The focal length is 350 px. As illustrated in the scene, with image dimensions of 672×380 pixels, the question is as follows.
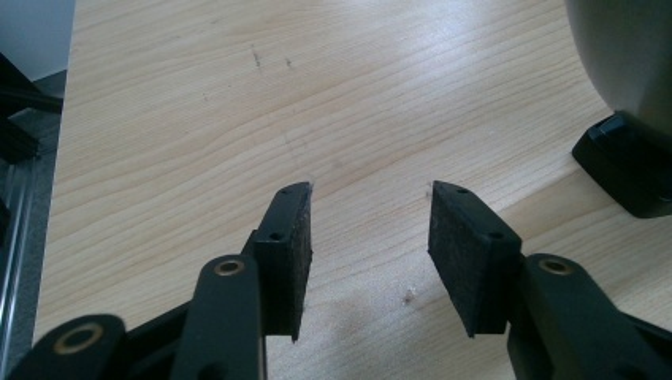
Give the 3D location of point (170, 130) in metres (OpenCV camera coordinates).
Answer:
(-0.110, -0.039, 0.227)

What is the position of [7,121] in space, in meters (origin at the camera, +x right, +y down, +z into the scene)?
(-1.055, -0.219, 1.094)

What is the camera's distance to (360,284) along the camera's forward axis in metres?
0.152

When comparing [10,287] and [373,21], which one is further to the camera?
[10,287]

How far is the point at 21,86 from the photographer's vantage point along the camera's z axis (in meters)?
1.078

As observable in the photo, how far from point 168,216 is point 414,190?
133 millimetres

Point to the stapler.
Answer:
[626, 170]

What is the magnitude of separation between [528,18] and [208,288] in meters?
0.268

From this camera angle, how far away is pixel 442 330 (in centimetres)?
13.7

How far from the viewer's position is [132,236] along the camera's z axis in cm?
18.5

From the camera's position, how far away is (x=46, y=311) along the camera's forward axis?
0.168 meters

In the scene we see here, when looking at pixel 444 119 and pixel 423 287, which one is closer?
pixel 423 287

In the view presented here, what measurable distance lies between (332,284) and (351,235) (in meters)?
0.025

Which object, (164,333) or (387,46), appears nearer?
(164,333)

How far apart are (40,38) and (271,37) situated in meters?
1.366

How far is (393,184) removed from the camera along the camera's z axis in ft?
0.584

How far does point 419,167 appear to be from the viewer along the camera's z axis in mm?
181

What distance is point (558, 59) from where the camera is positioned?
20.9cm
